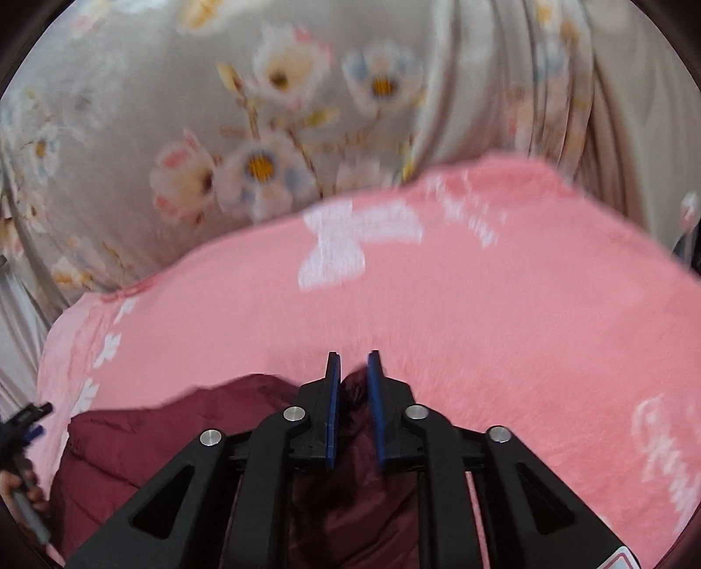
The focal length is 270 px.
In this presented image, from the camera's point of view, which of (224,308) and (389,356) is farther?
(224,308)

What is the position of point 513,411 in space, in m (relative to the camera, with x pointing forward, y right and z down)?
(0.173, 0.128, 0.093)

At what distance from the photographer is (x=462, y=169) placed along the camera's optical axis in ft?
1.711

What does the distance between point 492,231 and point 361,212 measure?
264 mm

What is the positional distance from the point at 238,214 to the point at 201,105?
0.904 ft

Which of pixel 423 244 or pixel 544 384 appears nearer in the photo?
pixel 544 384

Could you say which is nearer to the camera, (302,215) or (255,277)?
(255,277)

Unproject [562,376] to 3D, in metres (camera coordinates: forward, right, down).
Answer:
(0.176, 0.183, 0.072)

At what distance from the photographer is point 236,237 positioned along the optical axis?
1.921ft

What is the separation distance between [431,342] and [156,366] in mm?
423

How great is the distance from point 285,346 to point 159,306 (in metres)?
0.377

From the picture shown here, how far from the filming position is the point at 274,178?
535 mm

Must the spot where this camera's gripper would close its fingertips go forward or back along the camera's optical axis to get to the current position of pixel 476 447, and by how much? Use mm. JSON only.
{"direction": "back", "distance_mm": 62}

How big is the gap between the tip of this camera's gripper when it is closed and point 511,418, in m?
0.143

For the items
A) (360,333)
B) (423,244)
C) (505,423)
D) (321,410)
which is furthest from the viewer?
(423,244)

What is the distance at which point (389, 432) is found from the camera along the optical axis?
0.243 feet

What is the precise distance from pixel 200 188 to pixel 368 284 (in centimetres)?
43.2

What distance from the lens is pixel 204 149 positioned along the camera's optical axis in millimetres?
433

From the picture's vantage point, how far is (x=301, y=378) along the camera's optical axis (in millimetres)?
269

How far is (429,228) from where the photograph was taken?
1.417 feet

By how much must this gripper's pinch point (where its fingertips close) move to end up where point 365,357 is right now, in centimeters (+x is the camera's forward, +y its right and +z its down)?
(14.0, 1.2, 2.8)

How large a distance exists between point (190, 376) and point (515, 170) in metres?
0.718

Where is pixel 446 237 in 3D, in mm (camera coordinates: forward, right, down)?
(400, 147, -89)

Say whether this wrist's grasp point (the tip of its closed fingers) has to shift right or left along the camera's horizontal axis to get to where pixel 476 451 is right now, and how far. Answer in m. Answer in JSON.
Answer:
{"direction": "right", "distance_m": 0.037}

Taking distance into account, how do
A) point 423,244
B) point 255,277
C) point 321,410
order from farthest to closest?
point 255,277 > point 423,244 > point 321,410

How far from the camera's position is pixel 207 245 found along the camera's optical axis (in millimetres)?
594

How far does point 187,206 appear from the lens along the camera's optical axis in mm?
506
